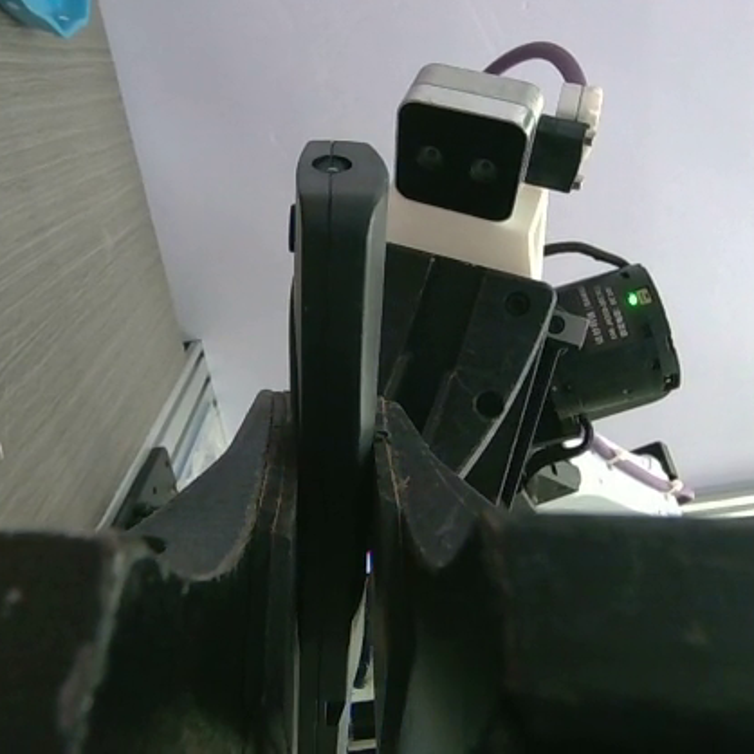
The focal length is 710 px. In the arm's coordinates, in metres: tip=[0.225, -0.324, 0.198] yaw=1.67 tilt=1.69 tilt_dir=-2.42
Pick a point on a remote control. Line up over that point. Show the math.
Remote control: at (338, 251)
Where the gripper would land: left of the picture
Gap right in the picture ≈ -0.040 m, after correcting for the viewing angle (in raw pixels, the point is right of the landing spot)
Gap up in the picture ≈ -0.047 m
Picture right, in the arm's axes = (cos(yaw), sin(yaw)) = (cos(1.67), sin(1.67)) = (-0.099, 0.995)
Picture up, in the arm's axes = (-sin(yaw), cos(yaw)) = (-0.995, -0.099)
Move = gap right × picture right + gap up × picture up = -0.040 × (-0.099, 0.995) + (-0.047) × (-0.995, -0.099) = (0.051, -0.035) m
Goal = tip + move = (0.225, -0.324) + (0.051, -0.035) = (0.276, -0.359) m
Length of the move = √(0.051² + (-0.035)²) = 0.062 m
Lined up already (within 0.02 m)? 0.062 ≥ 0.02, so no
